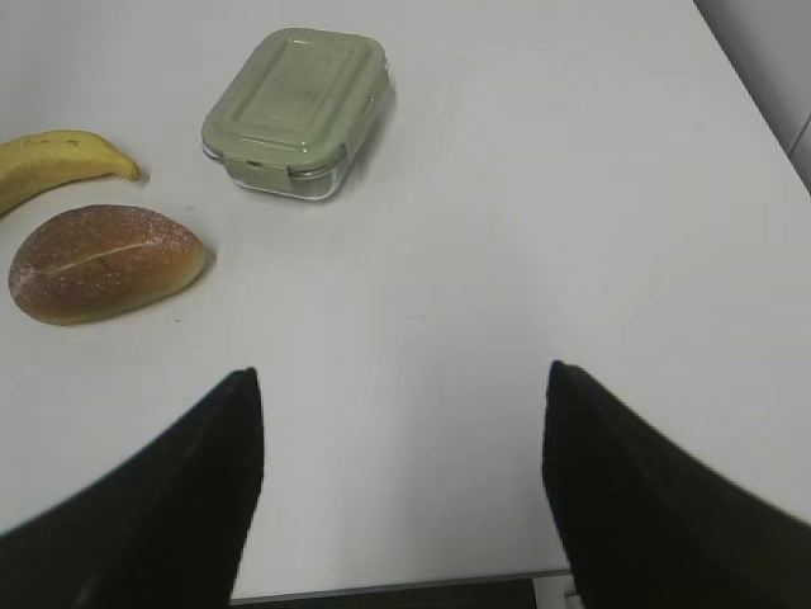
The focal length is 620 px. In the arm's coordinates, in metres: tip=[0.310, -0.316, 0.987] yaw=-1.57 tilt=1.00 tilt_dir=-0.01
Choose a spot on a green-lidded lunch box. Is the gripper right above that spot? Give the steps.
Green-lidded lunch box: at (288, 126)
Where the gripper would land: (386, 581)
Error right in the image ≈ -0.066 m
Error up in the image ≈ 0.270 m
Image right, in the arm's axes = (cos(yaw), sin(yaw)) = (cos(-1.57), sin(-1.57)) = (0.001, -1.000)
Image up, in the arm's axes = (-sin(yaw), cos(yaw)) = (1.000, 0.001)
Move = error right * image right + error up * image up = -0.066 * (0.001, -1.000) + 0.270 * (1.000, 0.001) = (0.270, 0.066) m
New position = tip + move = (0.310, -0.316) + (0.270, 0.066) = (0.580, -0.250) m
Length of the move = sqrt(0.270^2 + 0.066^2) = 0.278 m
Lined up (within 0.02 m)? 0.278 >= 0.02, so no
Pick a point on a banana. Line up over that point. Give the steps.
Banana: at (41, 161)
Where the gripper would land: (386, 581)
Error right in the image ≈ -0.246 m
Error up in the image ≈ 0.277 m
Image right, in the arm's axes = (cos(yaw), sin(yaw)) = (cos(-1.57), sin(-1.57)) = (0.001, -1.000)
Image up, in the arm's axes = (-sin(yaw), cos(yaw)) = (1.000, 0.001)
Move = error right * image right + error up * image up = -0.246 * (0.001, -1.000) + 0.277 * (1.000, 0.001) = (0.277, 0.246) m
New position = tip + move = (0.310, -0.316) + (0.277, 0.246) = (0.587, -0.070) m
Length of the move = sqrt(0.277^2 + 0.246^2) = 0.370 m
Lined up already (within 0.02 m)? 0.370 >= 0.02, so no
